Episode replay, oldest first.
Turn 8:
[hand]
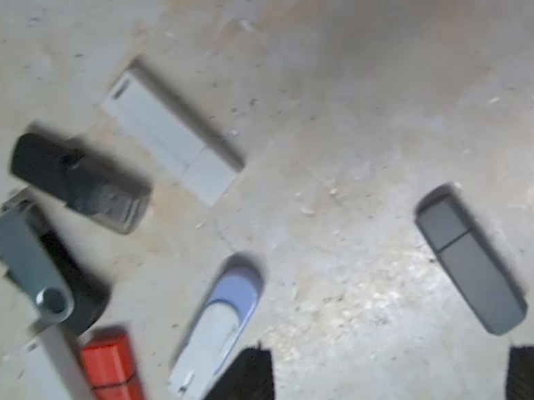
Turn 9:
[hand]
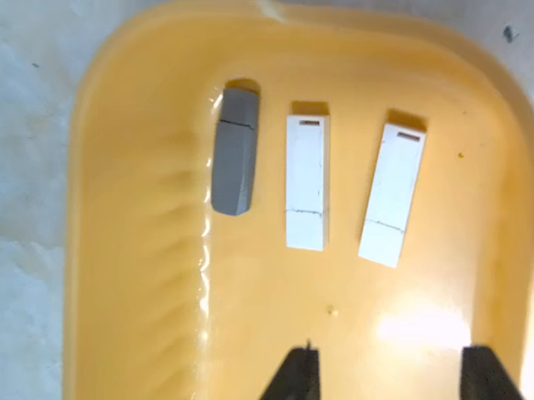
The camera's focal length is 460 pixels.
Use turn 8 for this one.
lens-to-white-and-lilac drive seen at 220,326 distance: 8.1 inches.
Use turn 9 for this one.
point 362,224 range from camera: 7.9 inches.
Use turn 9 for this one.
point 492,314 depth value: 7.3 inches.
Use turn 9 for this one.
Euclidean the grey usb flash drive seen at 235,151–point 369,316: 3.5 inches.
